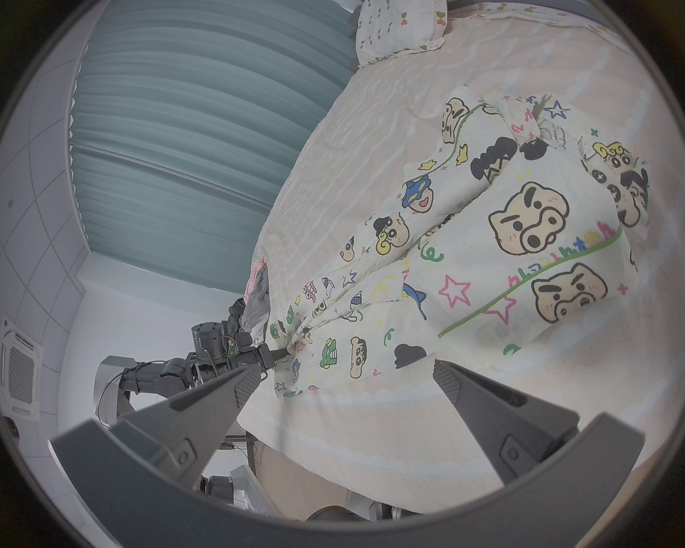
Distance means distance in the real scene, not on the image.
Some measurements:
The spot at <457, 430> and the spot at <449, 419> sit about 12 mm from each other.
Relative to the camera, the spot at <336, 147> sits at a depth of 512 mm.
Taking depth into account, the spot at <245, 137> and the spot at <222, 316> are 2176 mm apart.
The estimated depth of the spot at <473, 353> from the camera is 116 mm.
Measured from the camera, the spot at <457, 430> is 106 mm away.
